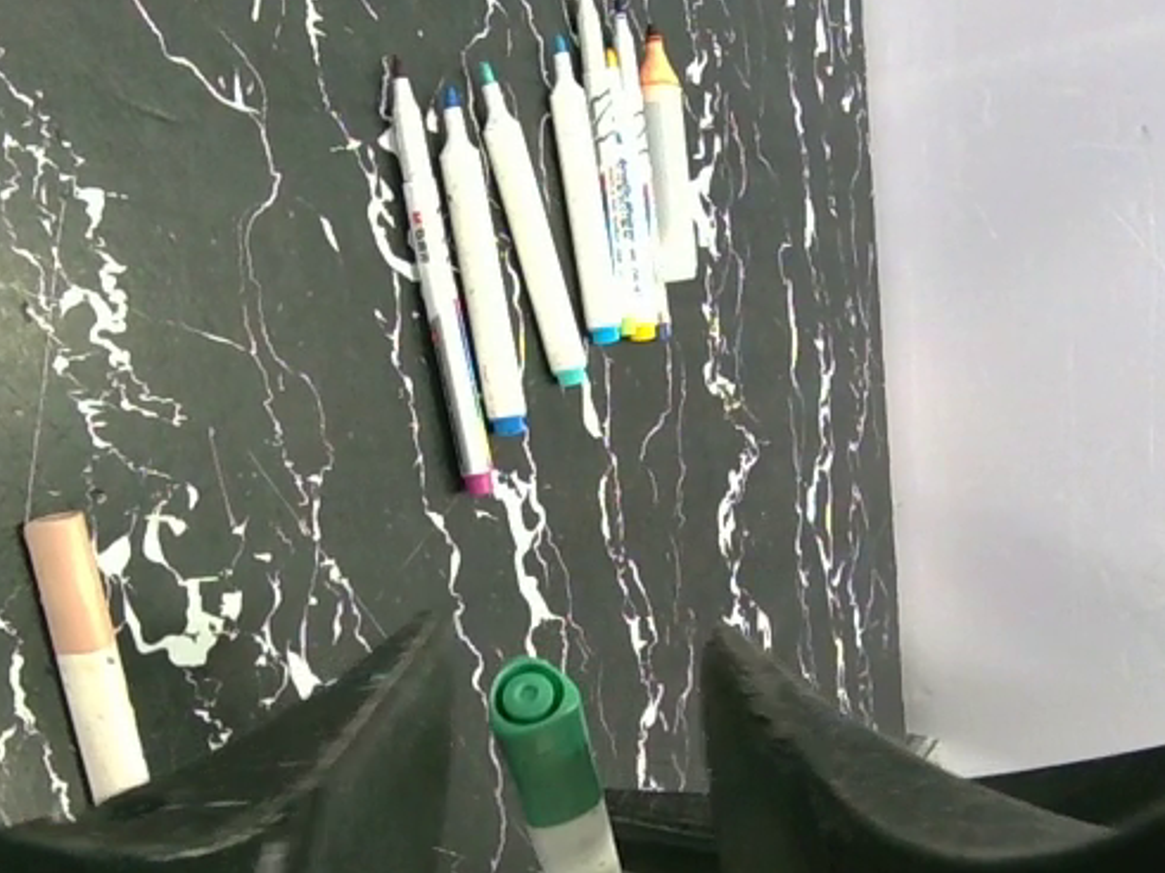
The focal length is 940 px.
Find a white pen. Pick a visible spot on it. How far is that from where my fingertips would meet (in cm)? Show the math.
Where the fingertips would meet: pixel (574, 637), depth ≈ 14.9 cm
White pen: pixel (421, 190), depth ≈ 28.1 cm
Ahead = object depth - fingertip depth = 28.1 - 14.9 = 13.2 cm
Right of the fingertips ≈ -4.8 cm
Down from the fingertips ≈ -11.8 cm
Straight-line distance = √(ahead² + right² + down²) = √(13.2² + (-4.8)² + (-11.8)²) = 18.3 cm
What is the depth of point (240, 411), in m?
0.243
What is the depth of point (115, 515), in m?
0.217
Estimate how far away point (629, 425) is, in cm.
39.1
